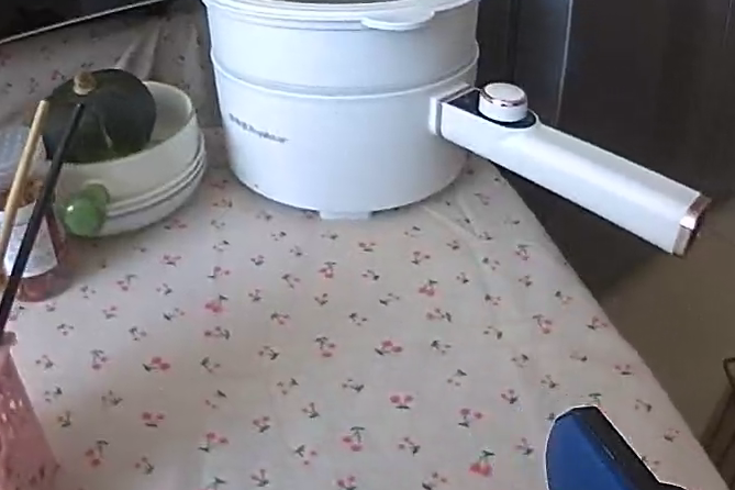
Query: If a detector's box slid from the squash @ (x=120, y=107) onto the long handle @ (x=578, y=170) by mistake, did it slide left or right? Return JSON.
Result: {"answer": "right"}
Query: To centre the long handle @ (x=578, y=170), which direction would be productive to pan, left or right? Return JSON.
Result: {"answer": "right"}
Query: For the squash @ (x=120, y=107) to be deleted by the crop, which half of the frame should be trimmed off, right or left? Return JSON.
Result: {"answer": "left"}
